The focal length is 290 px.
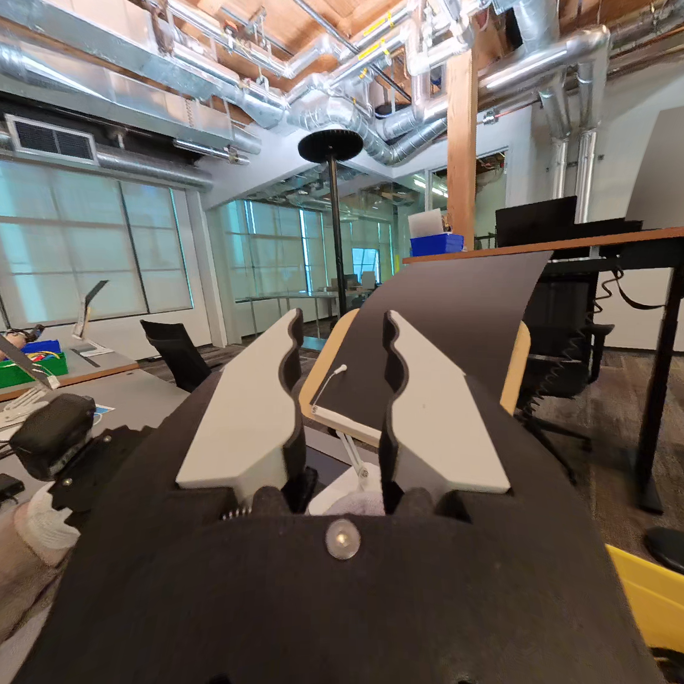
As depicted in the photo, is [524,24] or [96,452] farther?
[524,24]

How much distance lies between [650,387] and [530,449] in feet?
6.361

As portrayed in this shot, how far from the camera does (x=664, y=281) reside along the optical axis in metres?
2.990

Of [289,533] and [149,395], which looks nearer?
[289,533]

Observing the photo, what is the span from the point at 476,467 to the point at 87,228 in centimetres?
566.4

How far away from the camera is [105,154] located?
11.667ft

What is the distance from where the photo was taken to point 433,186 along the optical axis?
3946mm

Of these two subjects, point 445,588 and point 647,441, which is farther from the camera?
point 647,441

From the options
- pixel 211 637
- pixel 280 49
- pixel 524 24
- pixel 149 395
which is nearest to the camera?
pixel 211 637

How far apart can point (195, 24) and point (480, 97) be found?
2.256m

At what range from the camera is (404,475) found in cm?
7.1

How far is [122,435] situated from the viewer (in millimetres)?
274

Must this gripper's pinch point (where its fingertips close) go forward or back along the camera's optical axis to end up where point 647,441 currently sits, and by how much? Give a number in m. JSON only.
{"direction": "forward", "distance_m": 1.239}

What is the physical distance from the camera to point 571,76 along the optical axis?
2310 millimetres

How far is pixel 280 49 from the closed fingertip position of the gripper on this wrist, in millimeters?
4152

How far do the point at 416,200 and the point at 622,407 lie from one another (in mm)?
3627

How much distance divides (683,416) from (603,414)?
0.478 meters

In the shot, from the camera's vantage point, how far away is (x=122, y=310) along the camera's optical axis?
14.696ft

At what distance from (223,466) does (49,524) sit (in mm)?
340

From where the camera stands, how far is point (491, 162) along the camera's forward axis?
150.90 inches

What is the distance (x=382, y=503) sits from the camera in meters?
0.429

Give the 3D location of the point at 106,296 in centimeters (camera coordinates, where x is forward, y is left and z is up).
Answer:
(431.9, 354.7, 68.4)

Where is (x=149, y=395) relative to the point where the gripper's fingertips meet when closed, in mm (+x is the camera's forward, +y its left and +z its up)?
(1113, 849, -250)

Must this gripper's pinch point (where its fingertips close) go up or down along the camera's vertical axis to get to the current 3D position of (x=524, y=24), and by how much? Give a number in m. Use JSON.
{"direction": "up", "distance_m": 2.126}

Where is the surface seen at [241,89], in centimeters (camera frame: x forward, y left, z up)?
(269.4, 94.5, 236.6)

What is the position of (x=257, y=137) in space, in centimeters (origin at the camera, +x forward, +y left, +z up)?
(373.5, 109.6, 265.9)

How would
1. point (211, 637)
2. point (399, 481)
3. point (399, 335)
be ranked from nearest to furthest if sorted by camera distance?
point (211, 637) < point (399, 481) < point (399, 335)
